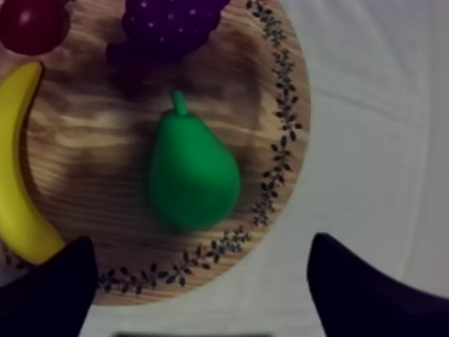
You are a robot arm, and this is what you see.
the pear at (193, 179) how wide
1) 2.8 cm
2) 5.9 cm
2)
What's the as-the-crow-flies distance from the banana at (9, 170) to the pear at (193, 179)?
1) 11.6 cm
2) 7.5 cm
1)
